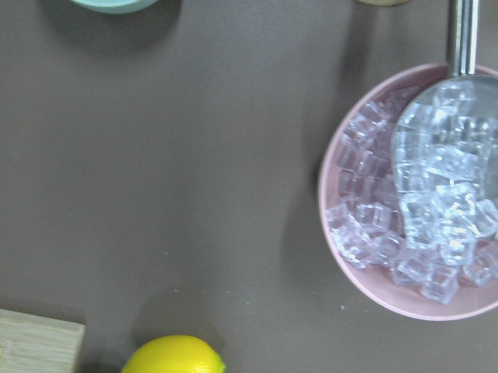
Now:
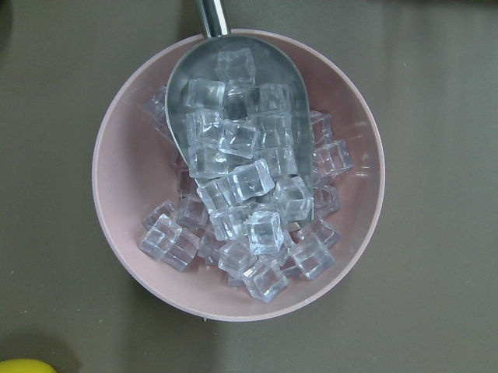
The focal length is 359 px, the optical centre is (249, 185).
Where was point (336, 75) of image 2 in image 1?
out of view
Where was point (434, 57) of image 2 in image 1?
out of view
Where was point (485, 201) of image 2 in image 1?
out of view
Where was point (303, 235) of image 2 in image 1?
out of view
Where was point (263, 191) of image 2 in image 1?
out of view
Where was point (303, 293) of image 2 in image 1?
out of view
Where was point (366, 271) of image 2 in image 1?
out of view
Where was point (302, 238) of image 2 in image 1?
out of view
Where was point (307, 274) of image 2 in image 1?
out of view
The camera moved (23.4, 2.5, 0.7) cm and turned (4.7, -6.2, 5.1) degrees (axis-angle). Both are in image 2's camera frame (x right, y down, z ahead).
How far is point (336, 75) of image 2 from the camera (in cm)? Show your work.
Match in image 1: out of view, so can't triangulate
Estimated depth ≈ 25.0 cm
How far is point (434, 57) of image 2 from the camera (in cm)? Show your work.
Match in image 1: out of view, so can't triangulate
Estimated depth ≈ 34.1 cm
